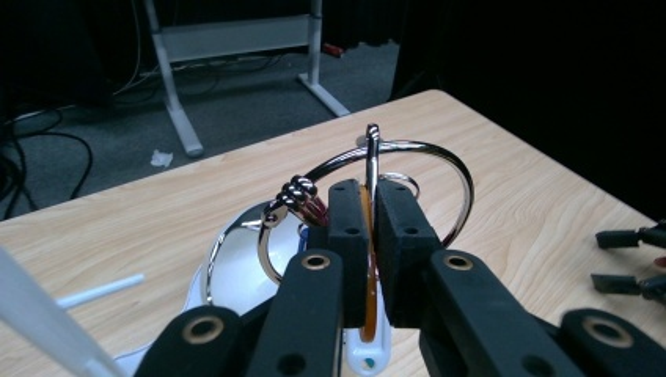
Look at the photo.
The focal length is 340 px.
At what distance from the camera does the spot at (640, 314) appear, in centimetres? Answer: Maybe 36.7 centimetres.
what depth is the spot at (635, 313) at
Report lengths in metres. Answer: Roughly 0.368 metres.
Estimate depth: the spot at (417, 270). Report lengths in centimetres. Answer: I'd say 7.9 centimetres.
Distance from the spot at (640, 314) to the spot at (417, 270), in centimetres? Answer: The distance is about 44.3 centimetres.
